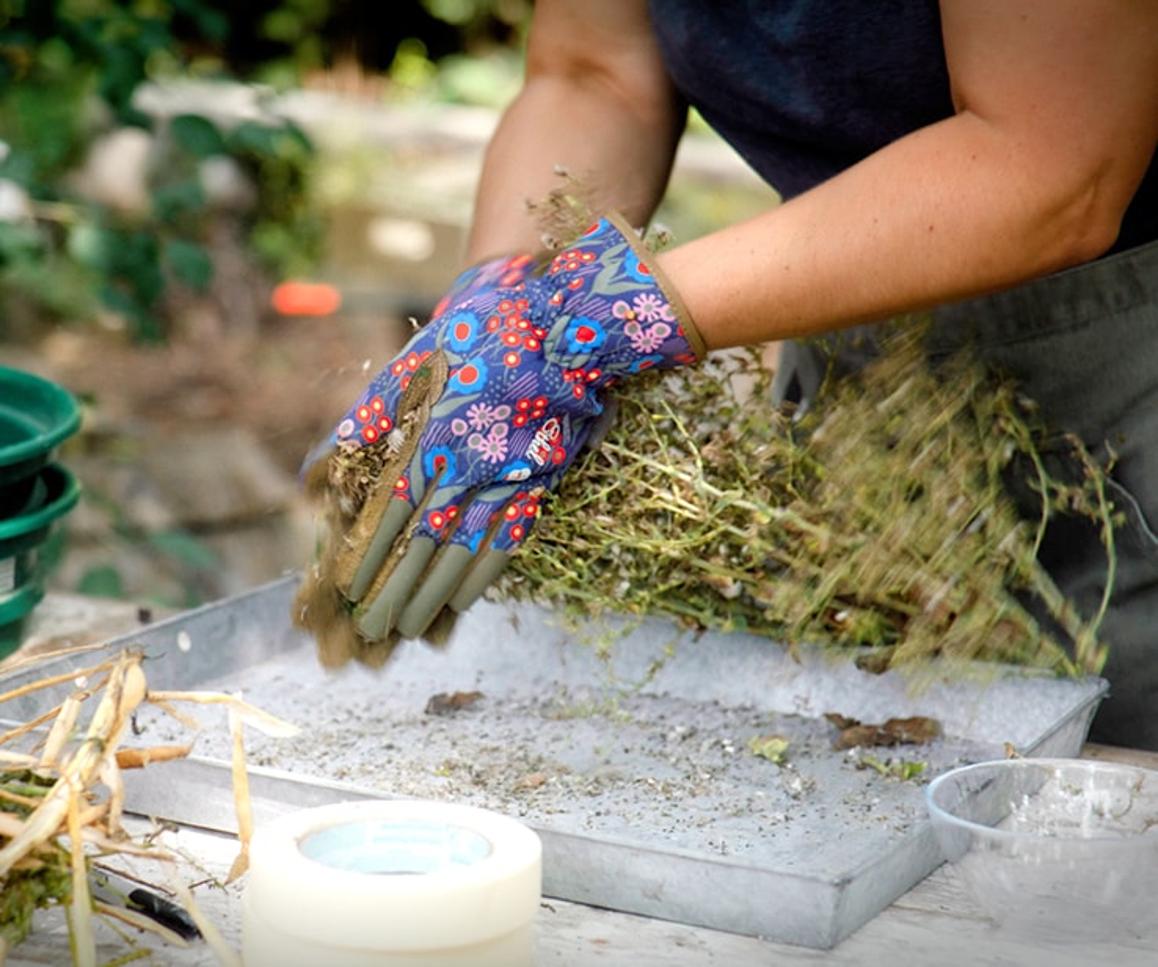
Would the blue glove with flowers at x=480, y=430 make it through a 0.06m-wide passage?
Nope.
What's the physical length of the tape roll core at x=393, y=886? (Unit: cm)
11.8cm.
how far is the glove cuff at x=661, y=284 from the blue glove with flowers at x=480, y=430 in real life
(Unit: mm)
120mm.
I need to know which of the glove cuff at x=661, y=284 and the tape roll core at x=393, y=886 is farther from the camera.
The glove cuff.
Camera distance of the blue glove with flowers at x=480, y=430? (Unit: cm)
132.5cm.
